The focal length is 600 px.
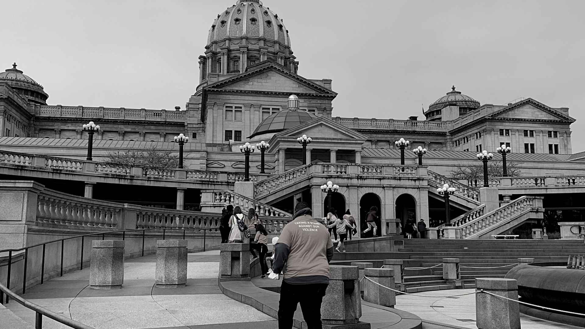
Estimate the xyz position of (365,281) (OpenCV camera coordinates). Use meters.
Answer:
(2.05, 3.29, 17.06)

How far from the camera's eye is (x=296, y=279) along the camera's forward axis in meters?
8.44

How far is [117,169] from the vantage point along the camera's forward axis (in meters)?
43.0

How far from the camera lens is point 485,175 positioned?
4400 centimetres

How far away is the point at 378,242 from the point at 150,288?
14267 mm

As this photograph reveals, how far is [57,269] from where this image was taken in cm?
1642

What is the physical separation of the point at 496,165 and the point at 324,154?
23963 millimetres

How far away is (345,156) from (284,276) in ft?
184

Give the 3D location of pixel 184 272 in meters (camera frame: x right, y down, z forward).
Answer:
(-2.67, 2.68, 14.96)

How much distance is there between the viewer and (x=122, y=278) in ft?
47.6

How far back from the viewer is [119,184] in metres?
42.8

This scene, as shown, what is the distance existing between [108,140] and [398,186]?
147 ft

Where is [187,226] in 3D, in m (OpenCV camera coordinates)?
(-4.82, 2.85, 27.83)

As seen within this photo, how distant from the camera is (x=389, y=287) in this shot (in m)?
14.9

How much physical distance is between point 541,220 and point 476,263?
18292mm

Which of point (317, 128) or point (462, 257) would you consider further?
point (317, 128)

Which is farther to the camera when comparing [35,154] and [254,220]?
[35,154]

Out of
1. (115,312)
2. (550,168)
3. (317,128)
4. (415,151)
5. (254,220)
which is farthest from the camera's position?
(550,168)

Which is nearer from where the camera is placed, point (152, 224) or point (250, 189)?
point (152, 224)

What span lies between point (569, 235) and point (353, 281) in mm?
29570

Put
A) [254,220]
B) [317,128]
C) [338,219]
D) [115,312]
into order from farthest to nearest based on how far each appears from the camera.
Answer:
[317,128] → [338,219] → [254,220] → [115,312]

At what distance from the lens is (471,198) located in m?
44.8

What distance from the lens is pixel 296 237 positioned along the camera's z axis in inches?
341
